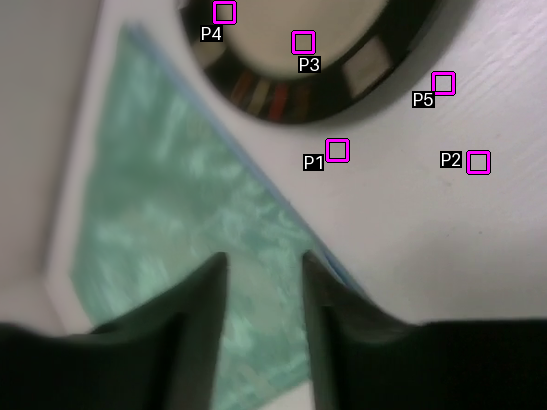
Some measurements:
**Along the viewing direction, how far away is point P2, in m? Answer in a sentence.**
In this image, the depth of point P2 is roughly 0.197 meters.

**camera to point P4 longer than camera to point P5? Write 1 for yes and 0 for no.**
1

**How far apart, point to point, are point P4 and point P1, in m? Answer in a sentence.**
Point P4 and point P1 sit about 0.140 meters from each other.

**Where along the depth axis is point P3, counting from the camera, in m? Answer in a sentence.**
The z-distance from the camera to point P3 is 0.244 meters.

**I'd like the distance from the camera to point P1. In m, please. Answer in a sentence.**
In this image, the depth of point P1 is roughly 0.252 meters.

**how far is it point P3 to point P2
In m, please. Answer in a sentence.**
The 3D distance between point P3 and point P2 comes to 0.133 meters.

